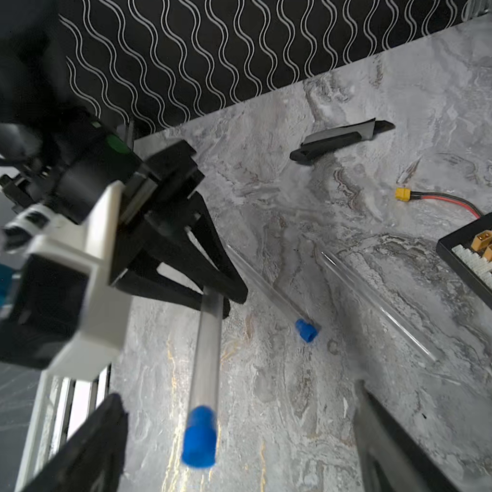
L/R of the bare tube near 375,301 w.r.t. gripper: Right
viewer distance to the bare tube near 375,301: 32.5 centimetres
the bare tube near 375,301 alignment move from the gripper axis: Right 13.0 centimetres, down 11.7 centimetres
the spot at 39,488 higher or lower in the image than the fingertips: Lower
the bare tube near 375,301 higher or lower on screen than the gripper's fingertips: Higher
